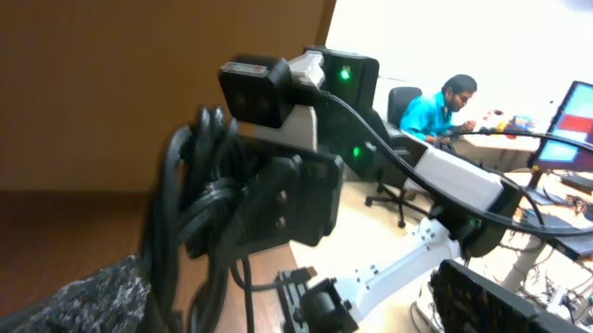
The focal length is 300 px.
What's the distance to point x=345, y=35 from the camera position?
Roughly 252.1 cm from the viewpoint.

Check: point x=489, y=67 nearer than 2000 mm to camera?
No

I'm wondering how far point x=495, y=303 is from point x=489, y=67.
roughly 356.9 cm

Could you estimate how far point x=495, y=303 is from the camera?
It's 7.0 cm away.

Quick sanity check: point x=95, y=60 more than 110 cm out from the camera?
No

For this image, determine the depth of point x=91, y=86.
The depth is 72.2 cm.

